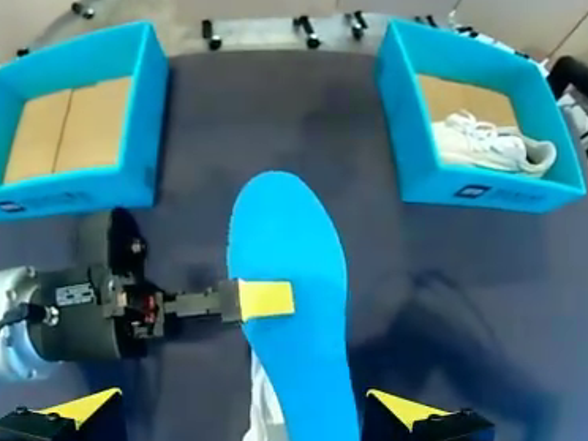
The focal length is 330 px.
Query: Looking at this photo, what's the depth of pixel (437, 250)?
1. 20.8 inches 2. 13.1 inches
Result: 1
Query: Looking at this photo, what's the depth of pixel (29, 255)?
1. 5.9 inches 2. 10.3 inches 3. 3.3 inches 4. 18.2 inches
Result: 4
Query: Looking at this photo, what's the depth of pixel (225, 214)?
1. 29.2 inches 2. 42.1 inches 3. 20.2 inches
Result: 3
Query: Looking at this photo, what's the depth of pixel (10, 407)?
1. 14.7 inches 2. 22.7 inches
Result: 1
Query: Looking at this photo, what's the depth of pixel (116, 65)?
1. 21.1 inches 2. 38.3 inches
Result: 1
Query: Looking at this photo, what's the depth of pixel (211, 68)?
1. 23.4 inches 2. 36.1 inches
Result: 1
